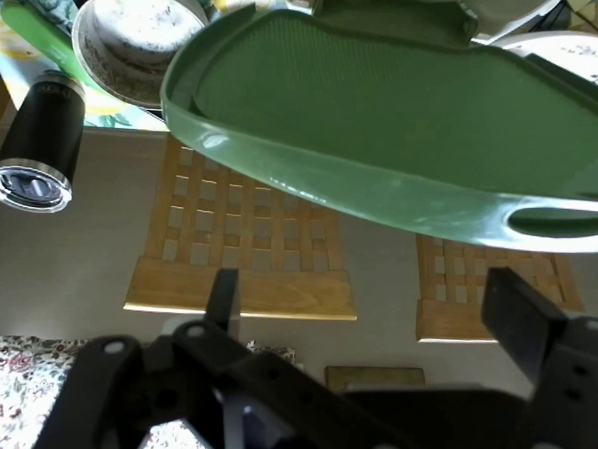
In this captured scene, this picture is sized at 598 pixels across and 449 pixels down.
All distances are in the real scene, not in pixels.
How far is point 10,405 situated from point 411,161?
4.568 ft

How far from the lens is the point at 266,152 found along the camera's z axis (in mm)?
159

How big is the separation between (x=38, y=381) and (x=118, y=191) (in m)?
0.62

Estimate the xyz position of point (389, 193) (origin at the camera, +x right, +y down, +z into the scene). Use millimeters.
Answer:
(32, -11, 163)

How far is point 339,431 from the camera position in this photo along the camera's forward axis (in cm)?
7.4

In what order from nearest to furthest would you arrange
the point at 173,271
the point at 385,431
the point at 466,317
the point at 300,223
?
the point at 385,431 → the point at 173,271 → the point at 300,223 → the point at 466,317

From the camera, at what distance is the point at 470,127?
0.25m

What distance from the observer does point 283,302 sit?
891mm

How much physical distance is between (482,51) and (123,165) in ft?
4.73

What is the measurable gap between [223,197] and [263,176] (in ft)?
2.60

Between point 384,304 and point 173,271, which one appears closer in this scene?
point 173,271

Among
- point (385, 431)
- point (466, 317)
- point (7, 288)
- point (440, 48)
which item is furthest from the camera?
point (7, 288)

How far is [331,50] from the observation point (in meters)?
0.28

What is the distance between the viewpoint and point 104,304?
4.487ft

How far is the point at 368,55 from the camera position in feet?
0.93

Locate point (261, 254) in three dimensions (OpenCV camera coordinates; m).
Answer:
(-0.076, 0.060, 0.926)

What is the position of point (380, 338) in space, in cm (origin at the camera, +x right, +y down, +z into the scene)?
(24.8, 35.0, 141.4)

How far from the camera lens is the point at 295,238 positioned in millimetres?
962

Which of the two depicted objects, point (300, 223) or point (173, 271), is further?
point (300, 223)

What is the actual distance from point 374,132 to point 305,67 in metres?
0.06

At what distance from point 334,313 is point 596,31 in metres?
0.60

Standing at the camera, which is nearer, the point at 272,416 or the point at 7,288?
the point at 272,416

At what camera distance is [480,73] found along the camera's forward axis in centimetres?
30.1
